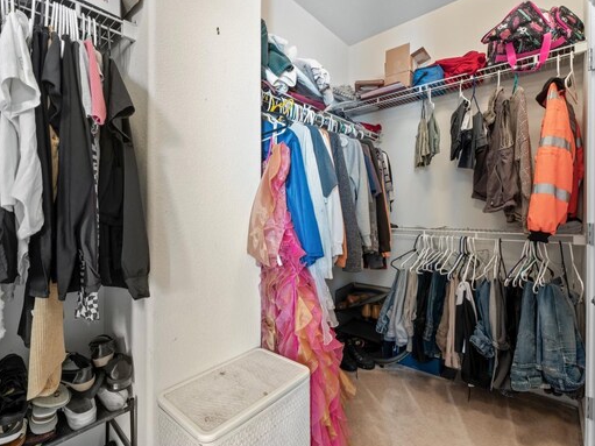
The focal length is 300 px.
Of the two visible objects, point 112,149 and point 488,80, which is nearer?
point 112,149

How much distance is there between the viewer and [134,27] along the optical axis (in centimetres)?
99

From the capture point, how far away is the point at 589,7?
1670 millimetres

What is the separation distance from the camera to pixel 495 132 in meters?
2.00

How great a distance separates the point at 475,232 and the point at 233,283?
182cm

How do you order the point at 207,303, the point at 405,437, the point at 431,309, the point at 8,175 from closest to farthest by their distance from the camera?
the point at 8,175 → the point at 207,303 → the point at 405,437 → the point at 431,309

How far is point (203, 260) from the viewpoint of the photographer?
3.80 ft

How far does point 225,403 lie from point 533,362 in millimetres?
1720

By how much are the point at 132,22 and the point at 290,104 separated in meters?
0.88

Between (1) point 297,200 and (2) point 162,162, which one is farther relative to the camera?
(1) point 297,200

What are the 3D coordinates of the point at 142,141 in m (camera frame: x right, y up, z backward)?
(-0.55, 0.29, -0.99)

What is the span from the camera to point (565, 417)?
2038 mm

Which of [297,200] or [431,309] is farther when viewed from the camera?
[431,309]

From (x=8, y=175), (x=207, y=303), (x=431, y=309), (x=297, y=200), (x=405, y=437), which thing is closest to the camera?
(x=8, y=175)

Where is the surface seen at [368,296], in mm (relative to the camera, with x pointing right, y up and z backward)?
(621, -661, -2767)

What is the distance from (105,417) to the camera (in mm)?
955

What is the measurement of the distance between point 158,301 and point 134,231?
11.3 inches

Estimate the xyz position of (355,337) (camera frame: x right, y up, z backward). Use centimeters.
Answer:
(46, -94, -252)

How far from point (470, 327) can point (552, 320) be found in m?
0.39

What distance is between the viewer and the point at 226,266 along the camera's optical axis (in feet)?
4.11

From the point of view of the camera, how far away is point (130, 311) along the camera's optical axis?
3.51 ft

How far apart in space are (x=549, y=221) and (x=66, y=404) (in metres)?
2.24

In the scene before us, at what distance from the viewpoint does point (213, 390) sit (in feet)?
3.45
